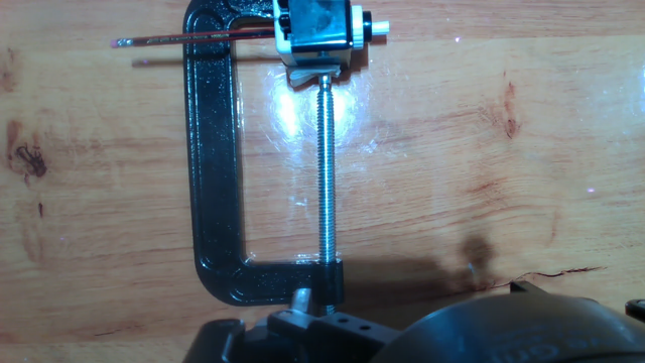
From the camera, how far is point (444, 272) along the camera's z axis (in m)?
0.429

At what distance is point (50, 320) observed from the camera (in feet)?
1.408

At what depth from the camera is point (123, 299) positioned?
429 mm

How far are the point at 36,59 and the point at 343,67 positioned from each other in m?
0.284

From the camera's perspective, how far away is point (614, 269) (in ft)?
1.403

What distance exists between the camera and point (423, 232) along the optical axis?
0.428 meters

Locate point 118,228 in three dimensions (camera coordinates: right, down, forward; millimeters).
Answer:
(-197, 42, 428)

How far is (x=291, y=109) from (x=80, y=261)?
24.3 cm

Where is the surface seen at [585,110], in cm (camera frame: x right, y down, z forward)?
(23.7, -6.7, 42.4)

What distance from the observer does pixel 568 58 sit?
42.2 centimetres

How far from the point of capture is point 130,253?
42.8 cm

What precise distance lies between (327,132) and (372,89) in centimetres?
6.1

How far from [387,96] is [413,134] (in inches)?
1.70

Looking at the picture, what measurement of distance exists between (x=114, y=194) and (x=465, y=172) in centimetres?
32.8

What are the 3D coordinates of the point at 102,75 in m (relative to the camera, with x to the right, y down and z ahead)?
(-0.210, -0.100, 0.424)

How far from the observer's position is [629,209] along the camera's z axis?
1.398 feet

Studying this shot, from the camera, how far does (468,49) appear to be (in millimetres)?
422

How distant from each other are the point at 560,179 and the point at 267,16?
307mm
